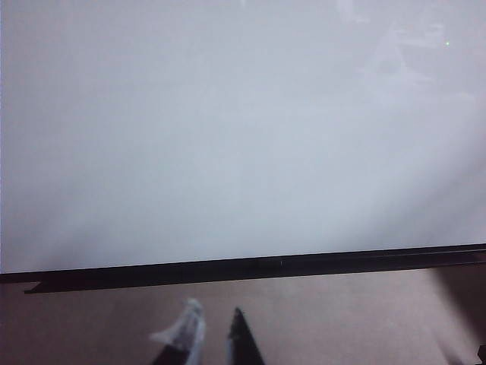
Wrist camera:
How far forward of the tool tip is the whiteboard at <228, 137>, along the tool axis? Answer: 30.3 cm.
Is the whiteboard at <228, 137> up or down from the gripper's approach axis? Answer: Down.
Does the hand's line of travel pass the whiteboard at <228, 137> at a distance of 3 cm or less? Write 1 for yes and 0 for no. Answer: 0
